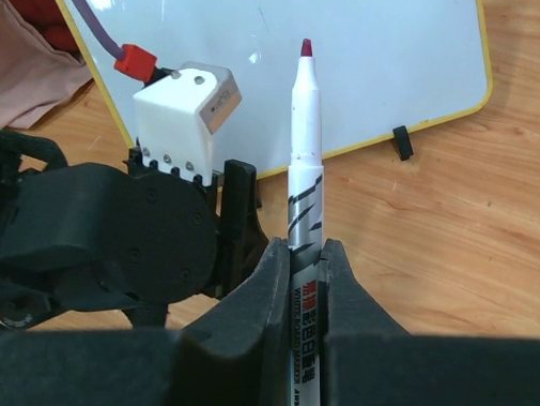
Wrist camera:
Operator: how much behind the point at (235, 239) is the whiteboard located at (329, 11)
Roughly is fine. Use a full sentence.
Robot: The additional distance from the camera to the whiteboard located at (329, 11), beyond the point at (235, 239), is 7 cm.
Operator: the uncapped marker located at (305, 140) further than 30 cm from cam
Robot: No.
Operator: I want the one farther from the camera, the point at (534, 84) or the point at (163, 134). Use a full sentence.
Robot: Seen from the camera, of the point at (534, 84) and the point at (163, 134) the further one is the point at (534, 84).
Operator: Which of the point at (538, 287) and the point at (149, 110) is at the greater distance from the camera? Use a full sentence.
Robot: Measured from the camera, the farther of the point at (538, 287) and the point at (149, 110) is the point at (538, 287).
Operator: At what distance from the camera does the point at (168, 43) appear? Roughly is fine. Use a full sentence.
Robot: The camera sees the point at (168, 43) at a depth of 41 cm.
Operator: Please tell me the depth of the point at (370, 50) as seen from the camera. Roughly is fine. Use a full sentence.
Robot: The camera is separated from the point at (370, 50) by 40 cm.
